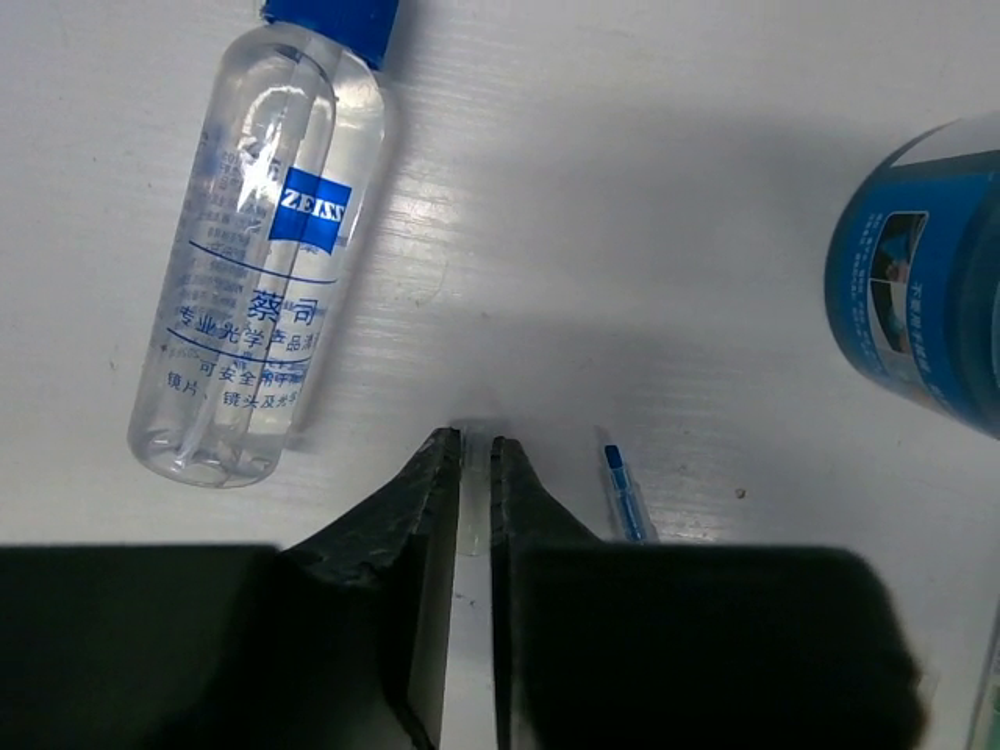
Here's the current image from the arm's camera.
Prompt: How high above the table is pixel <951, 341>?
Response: 4.2 cm

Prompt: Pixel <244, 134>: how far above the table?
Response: 2.8 cm

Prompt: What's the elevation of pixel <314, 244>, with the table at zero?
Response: 2.5 cm

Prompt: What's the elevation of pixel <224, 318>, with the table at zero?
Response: 2.9 cm

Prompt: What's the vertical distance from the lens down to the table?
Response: 14.4 cm

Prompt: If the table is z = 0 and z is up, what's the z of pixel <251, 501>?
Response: 0.0 cm

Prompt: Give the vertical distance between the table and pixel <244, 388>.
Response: 2.5 cm

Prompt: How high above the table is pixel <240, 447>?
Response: 2.2 cm

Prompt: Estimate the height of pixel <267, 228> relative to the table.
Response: 3.0 cm

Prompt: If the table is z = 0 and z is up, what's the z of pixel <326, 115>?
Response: 2.5 cm

